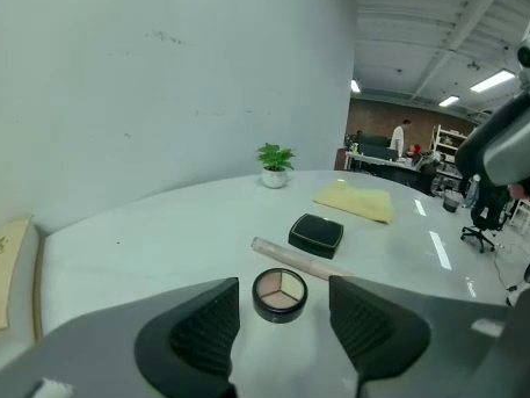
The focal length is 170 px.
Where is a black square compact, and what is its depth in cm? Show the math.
Pixel: (317, 234)
Opposite edges: (291, 227), (340, 243)
Size in pixels = sqrt((340 - 291)^2 + (243 - 227)^2) = 52 px
Real size ≈ 6.7 cm
Distance from the camera = focal length * real size / size in pixels = 170 * 6.7 / 52 = 21.9 cm
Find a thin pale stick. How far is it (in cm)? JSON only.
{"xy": [293, 259], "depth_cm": 19.2}
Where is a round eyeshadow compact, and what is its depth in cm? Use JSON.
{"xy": [278, 295], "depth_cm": 14.1}
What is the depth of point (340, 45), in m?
1.073
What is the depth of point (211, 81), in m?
0.354
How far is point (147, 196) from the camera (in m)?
0.301
